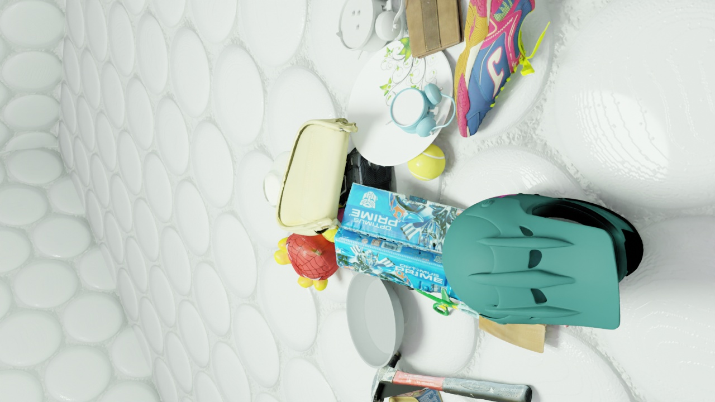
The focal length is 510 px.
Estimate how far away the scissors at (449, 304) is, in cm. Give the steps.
Edge pixels: (414, 289), (479, 316)
Real size across the line of sight ≈ 12.4 cm
Size in pixels = sqrt((479 - 414)^2 + (316 - 289)^2) = 70 px
Distance from the camera = focal length * real size / size in pixels = 510 * 12.4 / 70 = 90.3 cm
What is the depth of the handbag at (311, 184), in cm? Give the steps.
Edge pixels: (327, 119), (302, 235)
Real size across the line of sight ≈ 22.6 cm
Size in pixels = sqrt((327 - 302)^2 + (235 - 119)^2) = 119 px
Distance from the camera = focal length * real size / size in pixels = 510 * 22.6 / 119 = 96.9 cm
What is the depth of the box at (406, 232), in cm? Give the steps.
Edge pixels: (338, 265), (458, 296)
Real size across the line of sight ≈ 21.5 cm
Size in pixels = sqrt((458 - 338)^2 + (296 - 265)^2) = 124 px
Distance from the camera = focal length * real size / size in pixels = 510 * 21.5 / 124 = 88.4 cm
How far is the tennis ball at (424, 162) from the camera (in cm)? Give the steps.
Edge pixels: (412, 175), (443, 152)
Real size across the line of sight ≈ 6.7 cm
Size in pixels = sqrt((443 - 412)^2 + (175 - 152)^2) = 39 px
Distance from the camera = focal length * real size / size in pixels = 510 * 6.7 / 39 = 87.6 cm
